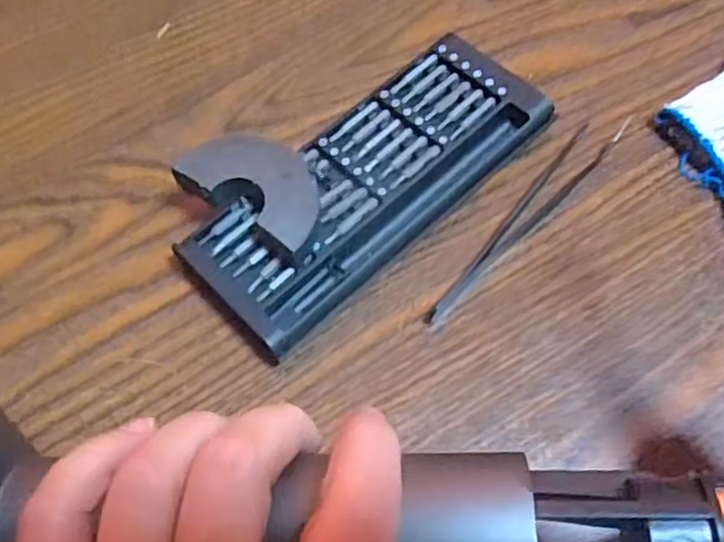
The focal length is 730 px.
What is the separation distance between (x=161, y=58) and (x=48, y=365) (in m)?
0.15

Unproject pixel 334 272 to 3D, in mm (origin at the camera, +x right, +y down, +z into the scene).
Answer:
(-10, 1, 280)

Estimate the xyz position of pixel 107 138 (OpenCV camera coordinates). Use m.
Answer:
(-0.112, -0.058, 0.321)

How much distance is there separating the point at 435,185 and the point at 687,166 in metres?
0.11

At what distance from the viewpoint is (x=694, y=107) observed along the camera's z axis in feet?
1.00

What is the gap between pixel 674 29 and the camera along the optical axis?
0.34m

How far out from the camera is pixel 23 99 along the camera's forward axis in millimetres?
333

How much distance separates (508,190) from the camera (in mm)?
303

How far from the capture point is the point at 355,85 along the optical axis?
333 millimetres

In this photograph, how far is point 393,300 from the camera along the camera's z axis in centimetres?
28.5

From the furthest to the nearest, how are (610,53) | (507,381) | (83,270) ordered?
(610,53) > (83,270) > (507,381)

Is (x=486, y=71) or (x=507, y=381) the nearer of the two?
(x=507, y=381)

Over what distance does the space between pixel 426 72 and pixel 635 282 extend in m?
0.12

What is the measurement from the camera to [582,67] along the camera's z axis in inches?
13.01

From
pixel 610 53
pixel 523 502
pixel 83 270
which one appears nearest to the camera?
pixel 523 502

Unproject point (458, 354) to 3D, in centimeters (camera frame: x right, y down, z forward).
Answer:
(3.6, 3.1, 27.5)

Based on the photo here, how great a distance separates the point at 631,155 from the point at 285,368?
0.552ft

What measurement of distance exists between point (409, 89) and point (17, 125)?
175 millimetres

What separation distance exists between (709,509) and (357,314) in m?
0.15

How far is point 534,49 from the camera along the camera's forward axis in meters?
0.33

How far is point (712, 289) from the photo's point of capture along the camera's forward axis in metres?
0.28

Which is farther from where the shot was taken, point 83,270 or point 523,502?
point 83,270
